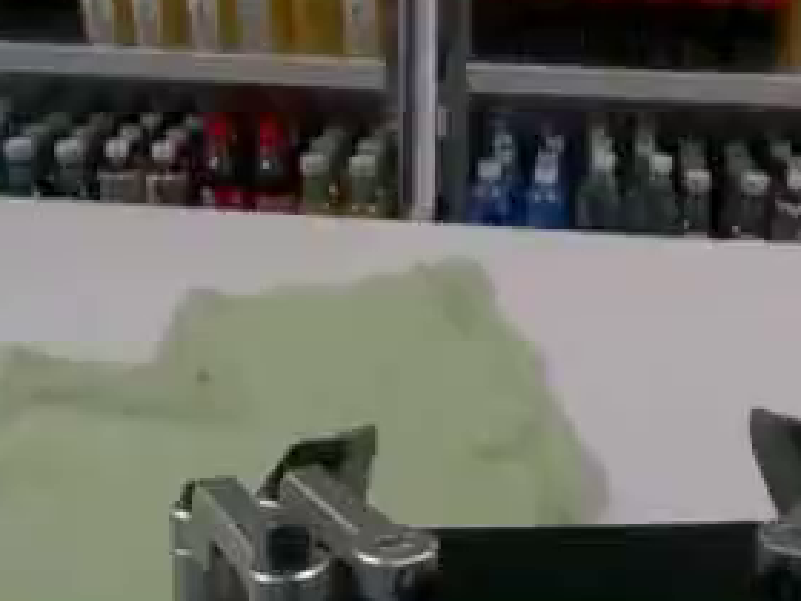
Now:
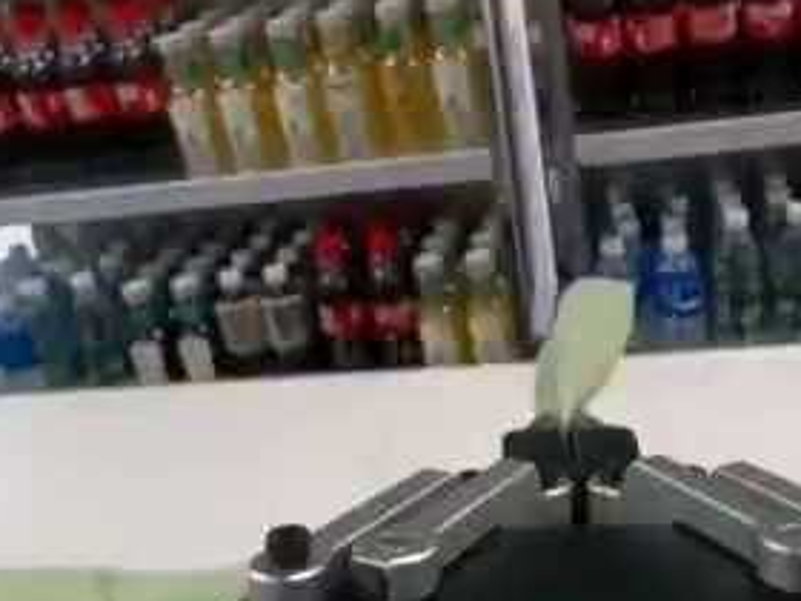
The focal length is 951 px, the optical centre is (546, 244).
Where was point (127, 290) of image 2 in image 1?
[9, 146]
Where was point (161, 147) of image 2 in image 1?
[63, 9]
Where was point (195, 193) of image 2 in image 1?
[91, 60]
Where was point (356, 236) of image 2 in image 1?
[246, 127]
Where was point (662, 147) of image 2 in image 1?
[547, 85]
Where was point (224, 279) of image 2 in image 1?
[111, 148]
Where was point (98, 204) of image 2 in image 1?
out of view
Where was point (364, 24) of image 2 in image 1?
out of view
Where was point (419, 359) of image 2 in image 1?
hidden
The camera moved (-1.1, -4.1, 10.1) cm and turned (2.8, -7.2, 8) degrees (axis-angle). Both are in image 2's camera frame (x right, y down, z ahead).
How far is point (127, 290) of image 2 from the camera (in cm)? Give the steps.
Same point in image 1: (9, 146)
Lens distortion: small
Corrected for the turn = (9, 146) rotated by (-2.8, 7.2, -8) degrees = (153, 260)
Disparity in y = 260 - 290 = -30 px
Pixels from centre = 260 - 244 = 16 px
Depth = (focal length · move down - pixels from centre · move ahead) / disparity = (951 · (-4.1) - 16 · 10.1) / (-30) = (-3899.1 - 161.6) / (-30) = -4060.7 / (-30) = 135.4 cm
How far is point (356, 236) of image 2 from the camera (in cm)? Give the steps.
Same point in image 1: (246, 127)
Lens distortion: small
Corrected for the turn = (246, 127) rotated by (-2.8, 7.2, -8) degrees = (364, 210)
Disparity in y = 210 - 236 = -26 px
Pixels from centre = 210 - 244 = -34 px
Depth = (focal length · move down - pixels from centre · move ahead) / disparity = (951 · (-4.1) - (-34) · 10.1) / (-26) = (-3899.1 - (-343.4)) / (-26) = -3555.7 / (-26) = 136.8 cm
